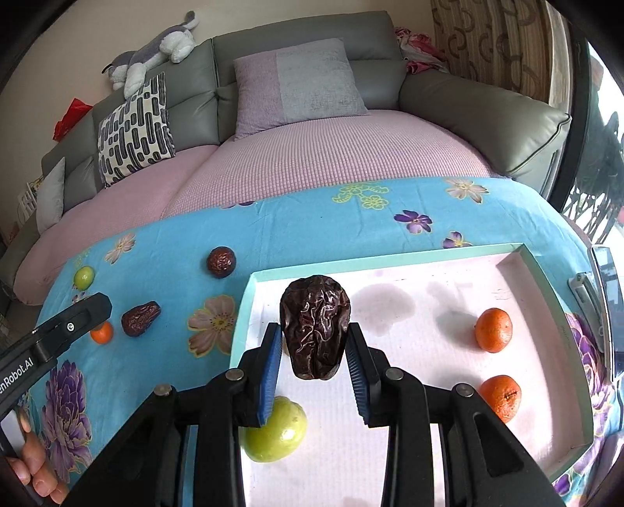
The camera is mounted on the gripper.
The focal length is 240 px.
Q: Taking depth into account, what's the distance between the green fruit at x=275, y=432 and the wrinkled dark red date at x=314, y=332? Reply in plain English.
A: The direct distance between the green fruit at x=275, y=432 and the wrinkled dark red date at x=314, y=332 works out to 7.2 centimetres.
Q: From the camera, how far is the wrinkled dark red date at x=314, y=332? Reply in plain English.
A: The wrinkled dark red date at x=314, y=332 has a depth from the camera of 11.1 centimetres.
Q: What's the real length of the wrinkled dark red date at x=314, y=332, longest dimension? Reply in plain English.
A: Tip to tip, the wrinkled dark red date at x=314, y=332 measures about 5.3 centimetres.
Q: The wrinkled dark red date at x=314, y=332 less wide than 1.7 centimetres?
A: no
